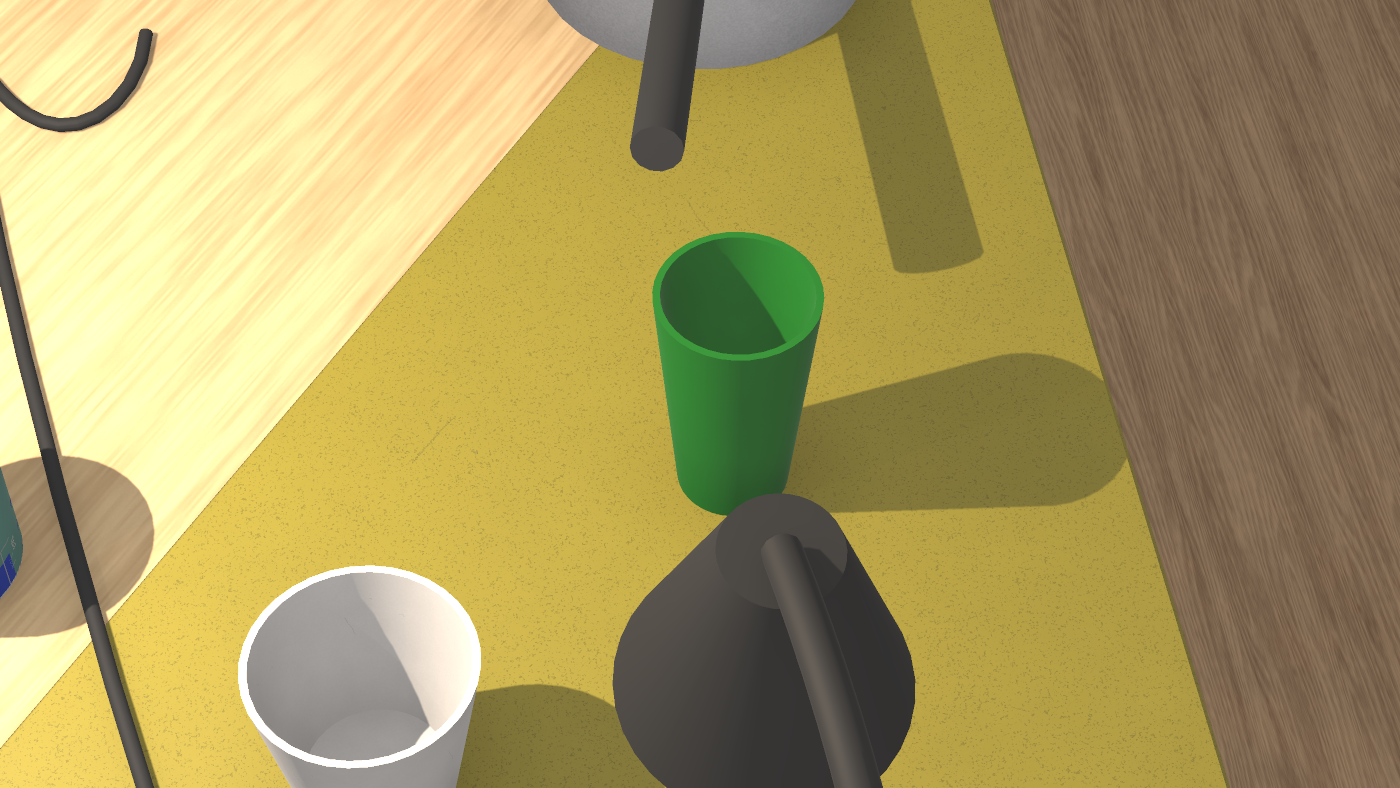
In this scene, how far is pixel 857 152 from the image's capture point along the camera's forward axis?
4.050 ft

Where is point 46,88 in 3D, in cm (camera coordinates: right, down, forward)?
(-30.7, -14.4, 125.6)

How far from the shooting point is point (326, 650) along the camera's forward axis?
1006 millimetres

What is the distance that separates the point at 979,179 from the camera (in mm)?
1224

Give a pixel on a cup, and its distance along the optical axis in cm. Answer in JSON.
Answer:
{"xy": [363, 680], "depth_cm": 102.3}

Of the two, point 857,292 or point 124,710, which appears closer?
point 124,710

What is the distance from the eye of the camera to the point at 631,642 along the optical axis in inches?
34.27

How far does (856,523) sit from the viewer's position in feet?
3.605

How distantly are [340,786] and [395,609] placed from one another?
0.078 metres

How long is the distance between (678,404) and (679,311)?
0.038m

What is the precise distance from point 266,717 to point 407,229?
0.299 meters

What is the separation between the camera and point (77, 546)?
3.542 ft

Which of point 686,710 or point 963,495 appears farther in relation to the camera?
point 963,495

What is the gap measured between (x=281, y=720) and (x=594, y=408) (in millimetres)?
214

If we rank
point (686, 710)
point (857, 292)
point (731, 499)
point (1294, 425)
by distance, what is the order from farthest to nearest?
1. point (1294, 425)
2. point (857, 292)
3. point (731, 499)
4. point (686, 710)

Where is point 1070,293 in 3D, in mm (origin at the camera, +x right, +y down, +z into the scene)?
(164, -44, 1180)

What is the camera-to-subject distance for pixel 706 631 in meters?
0.816

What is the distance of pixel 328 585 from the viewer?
987mm
